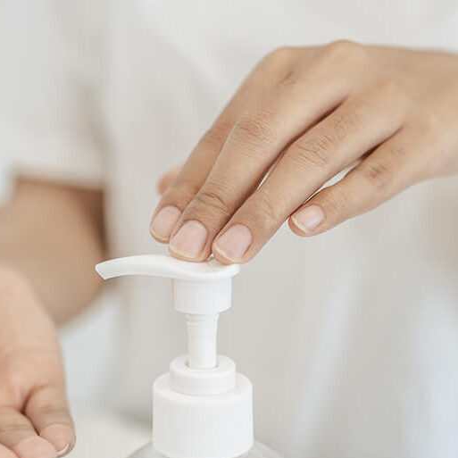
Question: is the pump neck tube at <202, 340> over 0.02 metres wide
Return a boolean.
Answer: false

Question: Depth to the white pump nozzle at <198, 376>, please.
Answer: approx. 42.7 centimetres

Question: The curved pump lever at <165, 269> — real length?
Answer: approx. 4.8 centimetres

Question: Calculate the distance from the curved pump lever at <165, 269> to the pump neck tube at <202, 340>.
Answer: approx. 3.1 centimetres

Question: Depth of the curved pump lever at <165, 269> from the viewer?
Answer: approx. 41.2 centimetres

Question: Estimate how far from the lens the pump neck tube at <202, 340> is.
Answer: approx. 42.6 centimetres

